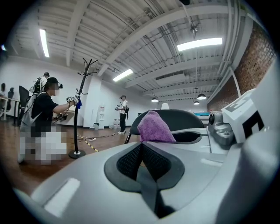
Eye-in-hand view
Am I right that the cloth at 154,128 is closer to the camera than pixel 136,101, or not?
yep
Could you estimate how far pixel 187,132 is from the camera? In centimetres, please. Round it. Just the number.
12
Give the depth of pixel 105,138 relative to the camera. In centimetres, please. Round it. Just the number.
176
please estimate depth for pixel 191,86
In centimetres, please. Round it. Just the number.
338
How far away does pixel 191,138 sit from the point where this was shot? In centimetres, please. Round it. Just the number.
11
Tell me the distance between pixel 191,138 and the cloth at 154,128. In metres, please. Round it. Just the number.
0.08
